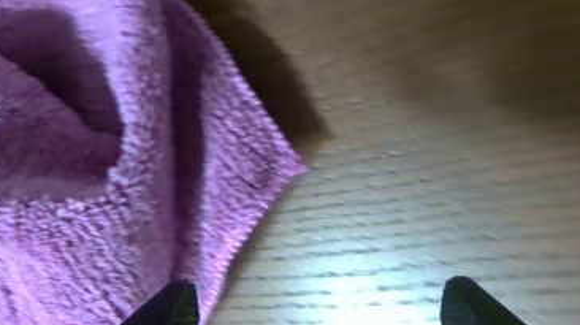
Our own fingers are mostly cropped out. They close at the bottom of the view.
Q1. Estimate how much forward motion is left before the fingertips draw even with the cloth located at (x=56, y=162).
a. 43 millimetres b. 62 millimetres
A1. b

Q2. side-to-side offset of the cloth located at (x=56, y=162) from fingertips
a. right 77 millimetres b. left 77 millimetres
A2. b

